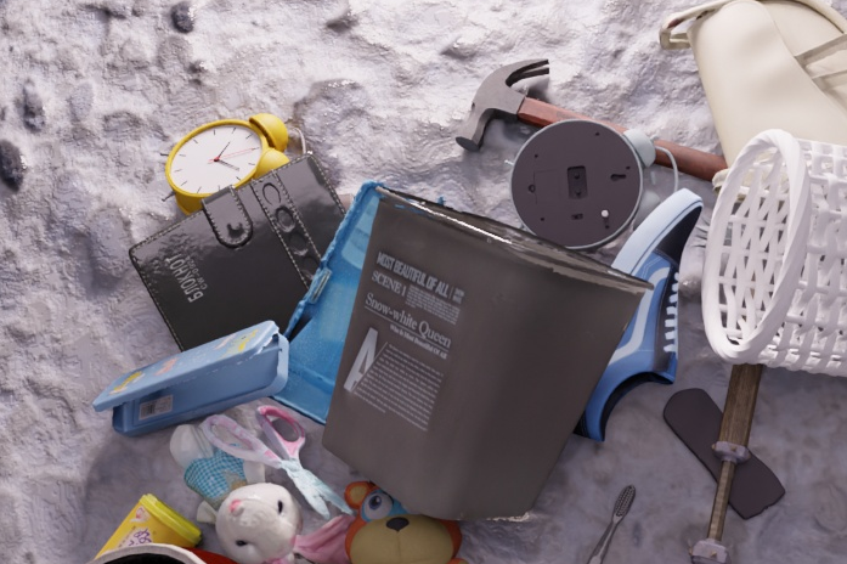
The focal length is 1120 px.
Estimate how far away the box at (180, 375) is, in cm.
104.0
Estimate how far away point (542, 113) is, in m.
1.079
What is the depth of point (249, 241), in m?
1.078
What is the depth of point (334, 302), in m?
0.973
